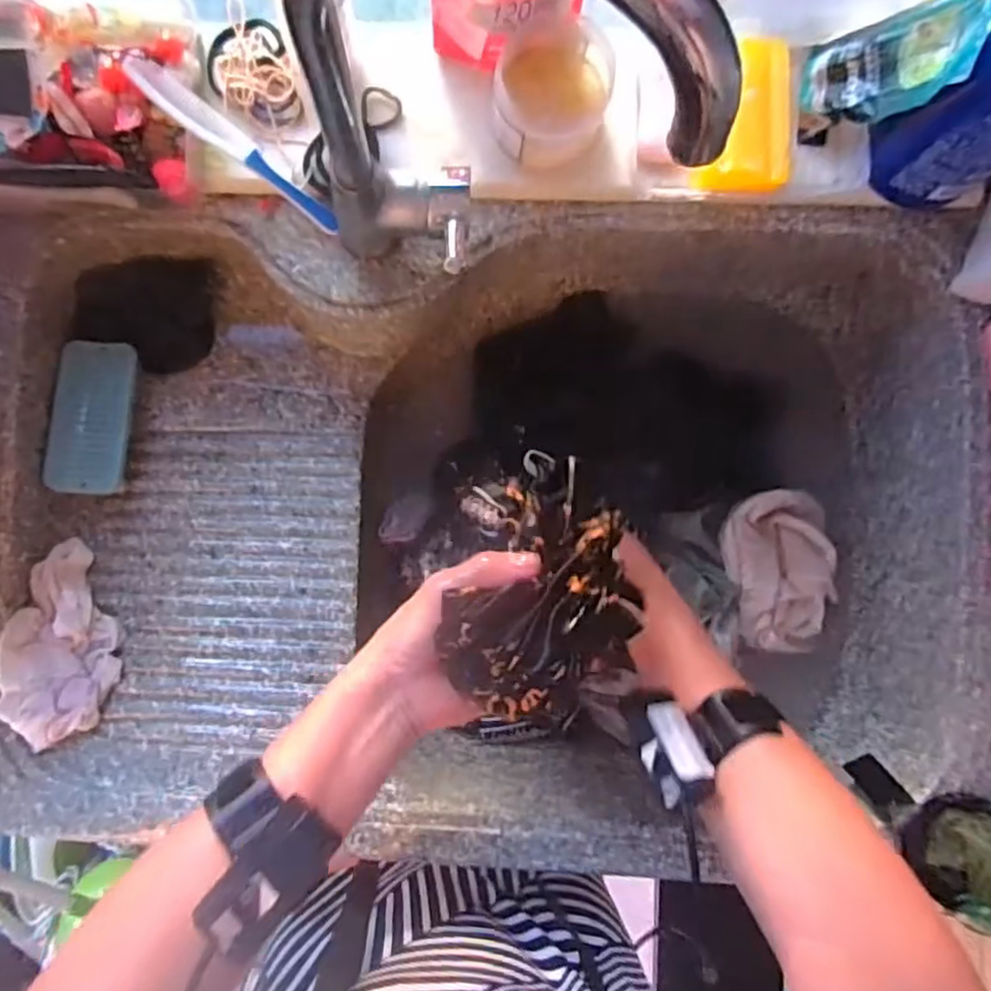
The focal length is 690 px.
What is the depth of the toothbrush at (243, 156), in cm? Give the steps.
Edges: (124, 57), (337, 229)
Real size across the line of sight ≈ 20.6 cm
Size in the image = √((337 − 124)² + (229 − 57)²) = 274 px
Distance from the camera = focal length × real size / size in the image = 690 × 20.6 / 274 = 51.9 cm
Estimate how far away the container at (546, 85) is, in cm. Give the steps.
Edges: (555, 19), (554, 170)
Real size across the line of sight ≈ 11.1 cm
Size in the image = √((555 − 554)² + (170 − 19)²) = 151 px
Distance from the camera = focal length × real size / size in the image = 690 × 11.1 / 151 = 50.7 cm
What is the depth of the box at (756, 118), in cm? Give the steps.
Edges: (783, 40), (725, 194)
Real size across the line of sight ≈ 12.0 cm
Size in the image = √((783 − 725)² + (194 − 40)²) = 165 px
Distance from the camera = focal length × real size / size in the image = 690 × 12.0 / 165 = 50.2 cm
